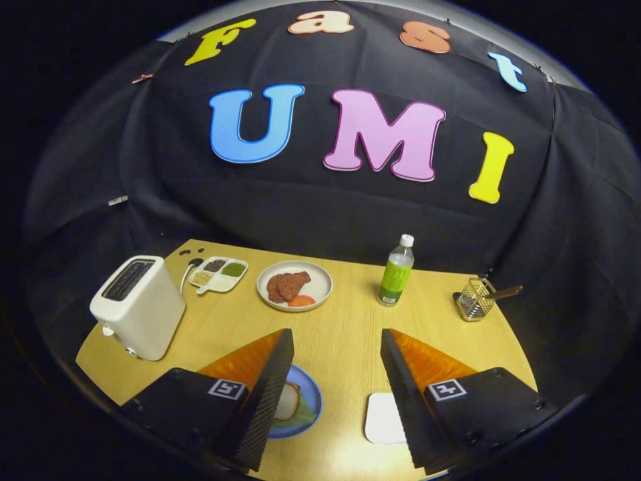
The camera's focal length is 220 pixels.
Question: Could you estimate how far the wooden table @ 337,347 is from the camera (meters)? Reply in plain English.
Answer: The camera is separated from the wooden table @ 337,347 by 0.415m.

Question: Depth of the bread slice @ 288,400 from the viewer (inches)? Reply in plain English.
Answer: The bread slice @ 288,400 has a depth from the camera of 10.4in.

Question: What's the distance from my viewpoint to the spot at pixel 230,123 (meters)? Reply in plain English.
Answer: Relative to the camera, the spot at pixel 230,123 sits at a depth of 0.588m.

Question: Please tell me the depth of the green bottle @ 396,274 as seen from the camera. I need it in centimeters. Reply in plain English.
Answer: The distance from the camera to the green bottle @ 396,274 is 48.4cm.

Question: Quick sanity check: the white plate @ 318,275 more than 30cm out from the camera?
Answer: yes

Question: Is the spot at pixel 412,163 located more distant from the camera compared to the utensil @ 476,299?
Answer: yes

